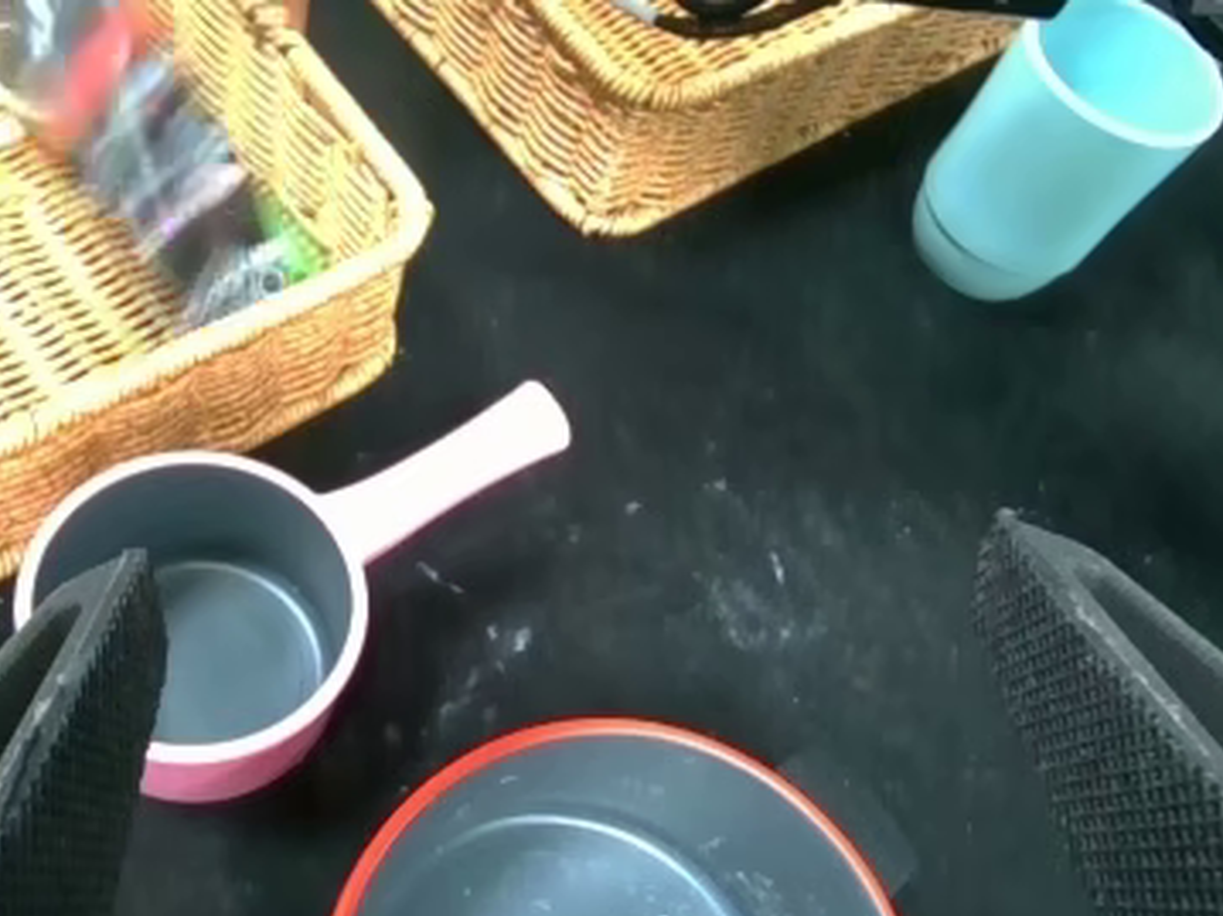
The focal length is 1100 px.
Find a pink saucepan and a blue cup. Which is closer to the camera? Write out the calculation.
Pink saucepan: at (264, 546), depth ≈ 32.8 cm
Blue cup: at (1040, 182), depth ≈ 40.7 cm
Compare the depths: 32.8 < 40.7
Closer: pink saucepan
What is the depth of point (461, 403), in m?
0.391
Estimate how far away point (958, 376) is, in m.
0.446
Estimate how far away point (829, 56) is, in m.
0.423
